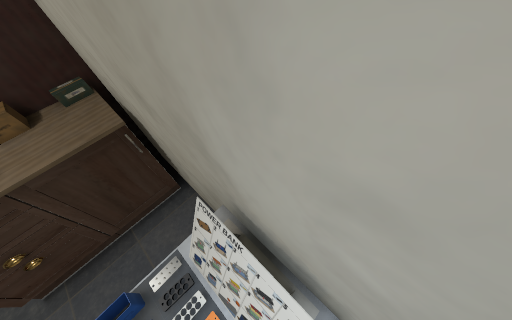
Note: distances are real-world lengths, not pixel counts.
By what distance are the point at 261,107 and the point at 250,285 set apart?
473mm

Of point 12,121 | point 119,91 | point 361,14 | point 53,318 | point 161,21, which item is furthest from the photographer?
point 53,318

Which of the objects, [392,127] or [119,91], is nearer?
[392,127]

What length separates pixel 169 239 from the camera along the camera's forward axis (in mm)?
1545

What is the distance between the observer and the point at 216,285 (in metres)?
0.597

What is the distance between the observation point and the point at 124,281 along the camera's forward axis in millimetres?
1397

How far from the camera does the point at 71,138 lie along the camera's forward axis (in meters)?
1.029

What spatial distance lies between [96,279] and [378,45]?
81.32 inches

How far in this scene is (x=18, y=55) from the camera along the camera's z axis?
107.0 cm

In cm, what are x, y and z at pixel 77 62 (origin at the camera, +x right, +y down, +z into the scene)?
(-117.9, -64.4, 125.3)

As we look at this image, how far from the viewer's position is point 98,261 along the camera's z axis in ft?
4.929

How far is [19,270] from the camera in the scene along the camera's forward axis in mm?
1110

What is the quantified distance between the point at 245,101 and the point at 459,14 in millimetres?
128

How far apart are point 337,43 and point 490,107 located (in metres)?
0.056

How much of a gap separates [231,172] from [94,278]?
5.946 ft

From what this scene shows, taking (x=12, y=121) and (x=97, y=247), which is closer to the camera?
(x=12, y=121)

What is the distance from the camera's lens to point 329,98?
0.334 feet

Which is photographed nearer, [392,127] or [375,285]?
[392,127]

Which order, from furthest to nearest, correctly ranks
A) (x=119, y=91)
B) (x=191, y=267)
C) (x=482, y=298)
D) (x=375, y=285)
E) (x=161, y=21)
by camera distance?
1. (x=119, y=91)
2. (x=191, y=267)
3. (x=375, y=285)
4. (x=161, y=21)
5. (x=482, y=298)

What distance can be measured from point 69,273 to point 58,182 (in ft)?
2.963

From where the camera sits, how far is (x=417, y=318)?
19.4 cm

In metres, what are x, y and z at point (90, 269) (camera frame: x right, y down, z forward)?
(-1.285, 0.850, 1.473)

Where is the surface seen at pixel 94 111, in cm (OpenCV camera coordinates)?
(-98.9, -29.7, 116.2)
